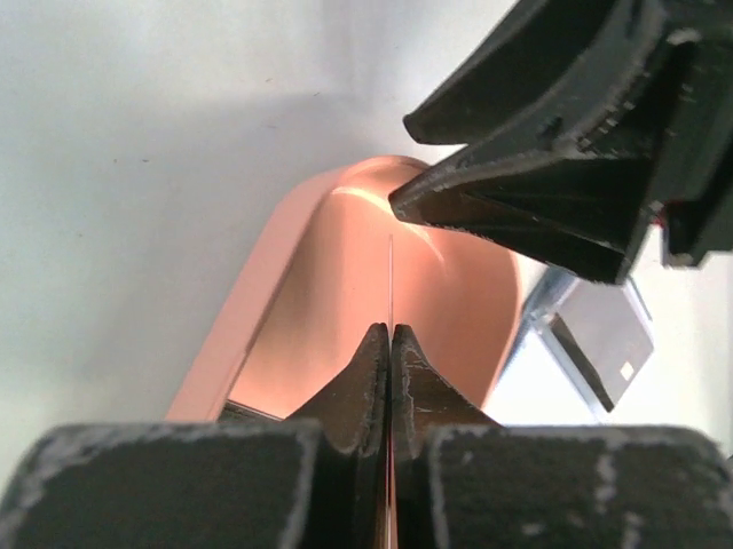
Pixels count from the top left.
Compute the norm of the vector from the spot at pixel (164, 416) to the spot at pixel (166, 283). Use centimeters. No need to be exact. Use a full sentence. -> The actual distance between the spot at pixel (164, 416) and the spot at pixel (166, 283) is close to 5 cm.
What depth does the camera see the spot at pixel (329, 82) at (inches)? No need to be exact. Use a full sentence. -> The z-distance from the camera to the spot at pixel (329, 82) is 8 in.
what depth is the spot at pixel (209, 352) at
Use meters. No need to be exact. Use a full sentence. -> Looking through the camera, the spot at pixel (209, 352) is about 0.17 m away.
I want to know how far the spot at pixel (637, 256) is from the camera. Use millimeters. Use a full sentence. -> In this image, the depth of the spot at pixel (637, 256) is roughly 134 mm.
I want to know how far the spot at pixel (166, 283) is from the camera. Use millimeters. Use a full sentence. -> In camera coordinates, the spot at pixel (166, 283) has a depth of 169 mm.
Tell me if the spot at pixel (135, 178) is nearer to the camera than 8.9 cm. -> no
